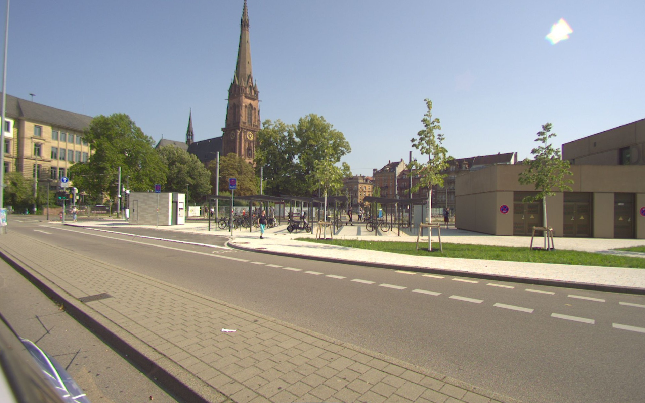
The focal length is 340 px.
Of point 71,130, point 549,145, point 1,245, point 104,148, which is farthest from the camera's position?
point 71,130

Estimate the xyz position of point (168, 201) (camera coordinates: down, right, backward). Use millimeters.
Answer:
(98, -12810, -28834)

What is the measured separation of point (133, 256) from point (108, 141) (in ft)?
234

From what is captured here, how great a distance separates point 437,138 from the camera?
1332 centimetres

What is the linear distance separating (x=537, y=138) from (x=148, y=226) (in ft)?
92.8

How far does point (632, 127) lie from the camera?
2221cm

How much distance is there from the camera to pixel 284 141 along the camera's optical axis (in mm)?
75809

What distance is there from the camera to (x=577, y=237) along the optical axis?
21.3 meters

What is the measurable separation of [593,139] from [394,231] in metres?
16.7

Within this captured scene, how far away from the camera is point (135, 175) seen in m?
68.9

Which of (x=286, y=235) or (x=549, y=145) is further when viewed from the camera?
(x=286, y=235)

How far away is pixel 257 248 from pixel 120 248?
17.2ft

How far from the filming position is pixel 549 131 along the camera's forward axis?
49.0ft

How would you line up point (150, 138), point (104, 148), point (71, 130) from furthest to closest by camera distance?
point (71, 130) > point (150, 138) > point (104, 148)

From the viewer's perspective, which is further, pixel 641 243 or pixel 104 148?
pixel 104 148

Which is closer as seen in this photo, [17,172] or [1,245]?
[1,245]

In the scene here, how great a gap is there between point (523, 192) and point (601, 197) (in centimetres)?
447

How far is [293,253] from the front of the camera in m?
11.3

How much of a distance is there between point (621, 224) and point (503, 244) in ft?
32.1

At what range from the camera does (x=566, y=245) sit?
17574 millimetres

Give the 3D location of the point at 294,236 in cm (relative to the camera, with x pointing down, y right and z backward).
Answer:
(227, -147, -2138)

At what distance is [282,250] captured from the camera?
1203 centimetres

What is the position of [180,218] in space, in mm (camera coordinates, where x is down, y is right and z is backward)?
(1601, -12580, -30838)
